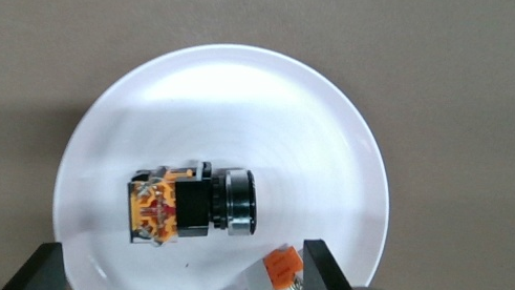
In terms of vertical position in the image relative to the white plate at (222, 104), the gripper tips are further down.
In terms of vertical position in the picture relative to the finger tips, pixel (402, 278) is further down.
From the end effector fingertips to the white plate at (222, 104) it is 91 millimetres.
